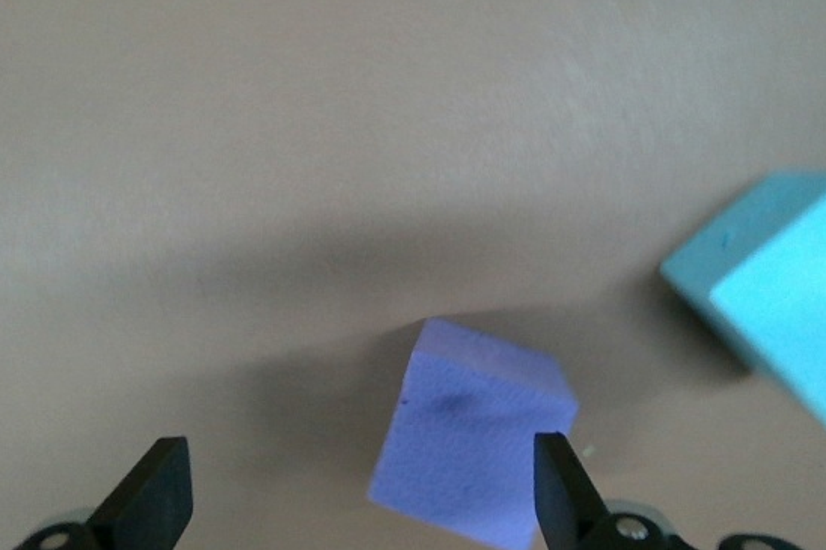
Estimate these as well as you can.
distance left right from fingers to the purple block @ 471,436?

0.035 m to the right

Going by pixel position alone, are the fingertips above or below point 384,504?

above

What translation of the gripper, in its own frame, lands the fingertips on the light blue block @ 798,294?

0.138 m to the right, 0.036 m up and 0.024 m forward

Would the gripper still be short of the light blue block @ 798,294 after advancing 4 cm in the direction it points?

nope

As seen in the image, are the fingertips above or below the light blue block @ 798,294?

below

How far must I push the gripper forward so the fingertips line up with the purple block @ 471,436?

approx. 0.035 m

